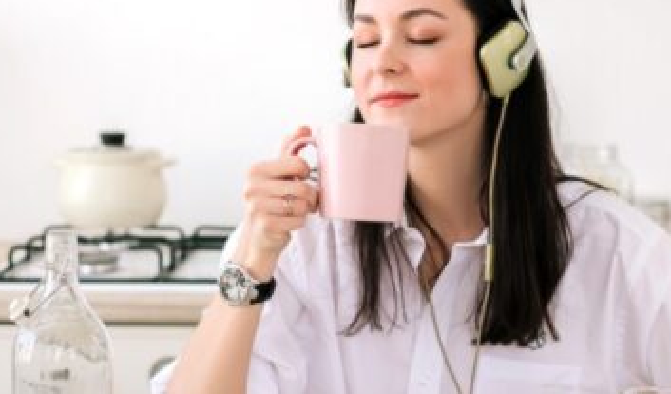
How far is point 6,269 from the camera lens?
9.18 feet

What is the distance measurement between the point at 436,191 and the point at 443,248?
69 millimetres

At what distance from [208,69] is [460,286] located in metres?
1.39

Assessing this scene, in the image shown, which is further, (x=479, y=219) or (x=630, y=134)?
(x=630, y=134)

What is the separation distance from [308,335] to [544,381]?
28 centimetres

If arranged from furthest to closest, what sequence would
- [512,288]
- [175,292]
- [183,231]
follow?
[183,231] > [175,292] > [512,288]

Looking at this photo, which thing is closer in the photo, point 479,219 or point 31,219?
point 479,219

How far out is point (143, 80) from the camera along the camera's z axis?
3.21 m

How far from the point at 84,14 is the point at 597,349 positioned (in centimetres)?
160

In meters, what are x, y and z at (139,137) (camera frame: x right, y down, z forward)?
(-0.38, -0.11, 3.23)

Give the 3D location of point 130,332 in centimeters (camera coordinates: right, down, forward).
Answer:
(-32, 21, 261)

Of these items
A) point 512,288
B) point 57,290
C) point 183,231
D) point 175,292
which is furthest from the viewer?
point 183,231

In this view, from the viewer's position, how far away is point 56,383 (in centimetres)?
149

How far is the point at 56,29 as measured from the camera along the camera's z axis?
321 cm

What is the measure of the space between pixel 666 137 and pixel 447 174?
1334mm

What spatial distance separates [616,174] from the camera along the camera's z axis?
3.03 m

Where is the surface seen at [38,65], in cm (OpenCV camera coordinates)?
(-57, -25, 321)

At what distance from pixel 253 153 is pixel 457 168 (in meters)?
1.28

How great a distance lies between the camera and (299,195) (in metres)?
1.66

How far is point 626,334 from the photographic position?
6.30 feet

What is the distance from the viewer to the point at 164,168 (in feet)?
9.95

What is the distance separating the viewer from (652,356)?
6.26ft
